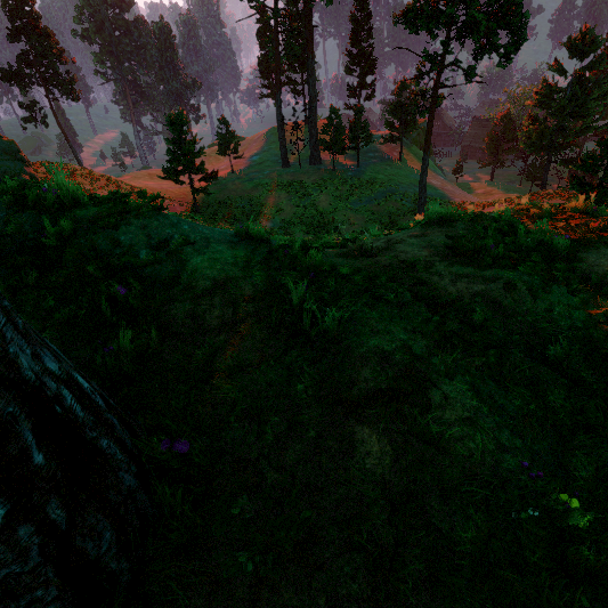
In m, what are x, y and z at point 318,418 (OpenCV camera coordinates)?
(0.10, 0.78, 2.50)

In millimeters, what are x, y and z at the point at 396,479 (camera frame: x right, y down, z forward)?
(540, 1027, 2156)

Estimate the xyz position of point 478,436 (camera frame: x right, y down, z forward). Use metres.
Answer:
(1.07, 0.81, 2.27)

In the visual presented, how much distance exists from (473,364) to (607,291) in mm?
2677

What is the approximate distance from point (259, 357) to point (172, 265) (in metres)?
1.73

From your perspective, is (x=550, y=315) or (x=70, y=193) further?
(x=70, y=193)

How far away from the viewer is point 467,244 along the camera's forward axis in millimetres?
4821

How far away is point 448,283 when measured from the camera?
3985mm

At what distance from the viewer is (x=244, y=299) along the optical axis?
3595 mm

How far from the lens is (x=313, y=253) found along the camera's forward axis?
428 centimetres

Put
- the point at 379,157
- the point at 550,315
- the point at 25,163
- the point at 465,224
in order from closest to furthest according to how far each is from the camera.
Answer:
the point at 550,315, the point at 465,224, the point at 25,163, the point at 379,157

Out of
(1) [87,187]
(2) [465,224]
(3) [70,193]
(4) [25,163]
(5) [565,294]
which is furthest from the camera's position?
(1) [87,187]

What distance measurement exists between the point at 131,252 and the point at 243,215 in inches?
1232

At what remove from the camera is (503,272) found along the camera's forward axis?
430 centimetres

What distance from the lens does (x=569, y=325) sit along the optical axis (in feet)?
11.5

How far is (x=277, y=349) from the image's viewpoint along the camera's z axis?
3.05m

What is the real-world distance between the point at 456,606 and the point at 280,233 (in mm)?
30046

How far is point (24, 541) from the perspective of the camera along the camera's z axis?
1.37m

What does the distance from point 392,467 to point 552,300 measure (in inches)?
107

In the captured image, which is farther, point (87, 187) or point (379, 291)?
point (87, 187)

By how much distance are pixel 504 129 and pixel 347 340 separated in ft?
238

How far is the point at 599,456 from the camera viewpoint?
8.27 feet

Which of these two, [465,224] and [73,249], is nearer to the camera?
[73,249]
